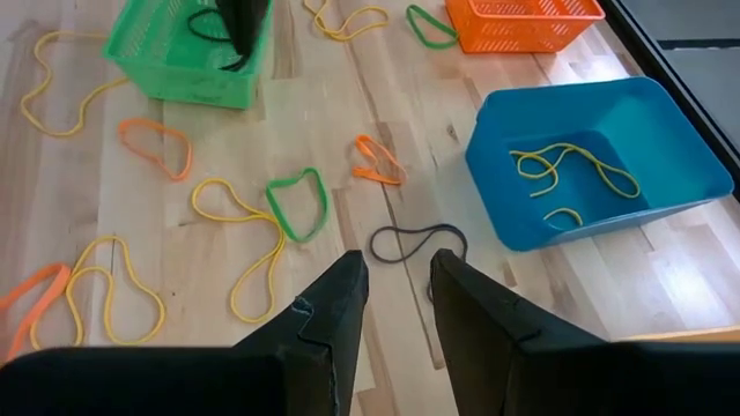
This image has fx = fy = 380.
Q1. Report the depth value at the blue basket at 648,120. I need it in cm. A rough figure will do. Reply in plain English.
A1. The camera is 35 cm from the blue basket at 648,120.

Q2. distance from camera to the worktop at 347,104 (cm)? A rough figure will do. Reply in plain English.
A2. Approximately 36 cm.

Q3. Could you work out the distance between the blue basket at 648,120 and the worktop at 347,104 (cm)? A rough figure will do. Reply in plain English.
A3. About 28 cm, straight-line.

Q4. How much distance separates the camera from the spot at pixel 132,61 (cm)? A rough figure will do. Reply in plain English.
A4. Its depth is about 29 cm.

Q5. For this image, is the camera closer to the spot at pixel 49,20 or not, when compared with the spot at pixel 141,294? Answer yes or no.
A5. no

